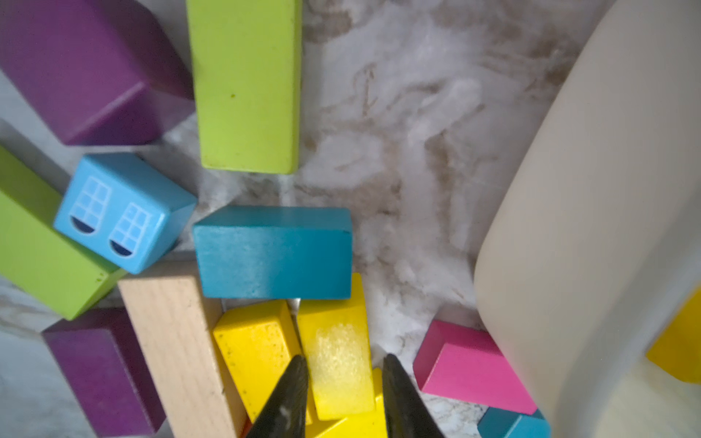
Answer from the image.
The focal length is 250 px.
Sliding the small teal cube at (125, 210) straight sideways in the image until it meets the short yellow block at (254, 330), which direction would it travel: right or left?

right

If the gripper drifted off the short yellow block at (254, 330) and ended up over the small teal cube at (125, 210), which way did it drift, left or right?

left

